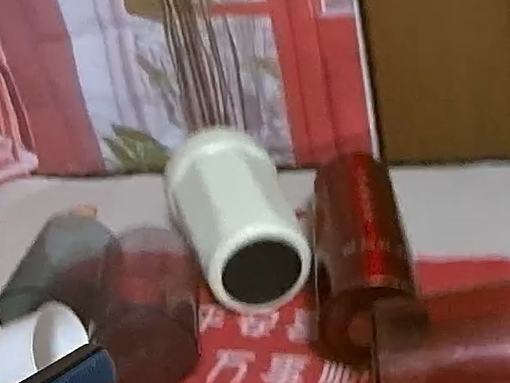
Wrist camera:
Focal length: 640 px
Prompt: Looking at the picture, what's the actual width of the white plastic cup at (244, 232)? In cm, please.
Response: 6.9 cm

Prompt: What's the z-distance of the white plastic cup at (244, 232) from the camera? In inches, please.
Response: 15.0 in

